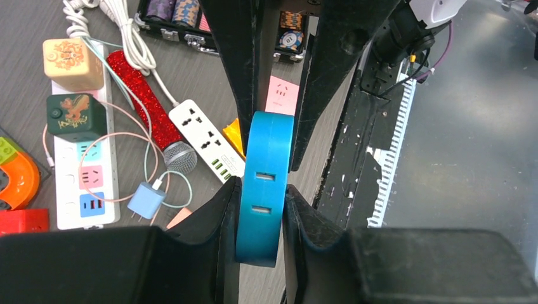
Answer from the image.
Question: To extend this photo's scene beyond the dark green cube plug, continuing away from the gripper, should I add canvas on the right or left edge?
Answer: left

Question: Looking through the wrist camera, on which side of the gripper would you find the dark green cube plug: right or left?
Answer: left

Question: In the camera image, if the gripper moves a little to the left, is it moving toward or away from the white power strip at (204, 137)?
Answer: toward

